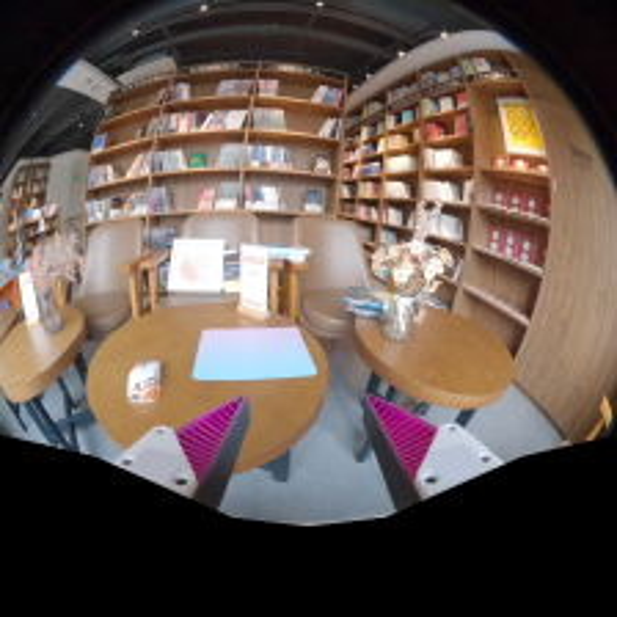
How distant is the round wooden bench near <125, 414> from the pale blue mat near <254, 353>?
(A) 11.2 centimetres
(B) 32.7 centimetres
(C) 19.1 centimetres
(B) 32.7 centimetres

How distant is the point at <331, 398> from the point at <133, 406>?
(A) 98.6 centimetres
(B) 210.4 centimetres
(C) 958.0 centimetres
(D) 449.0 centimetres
(A) 98.6 centimetres

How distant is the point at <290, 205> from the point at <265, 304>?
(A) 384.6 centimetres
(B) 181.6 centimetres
(B) 181.6 centimetres

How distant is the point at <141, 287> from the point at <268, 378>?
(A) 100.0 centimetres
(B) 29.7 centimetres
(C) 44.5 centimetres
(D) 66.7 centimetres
(A) 100.0 centimetres

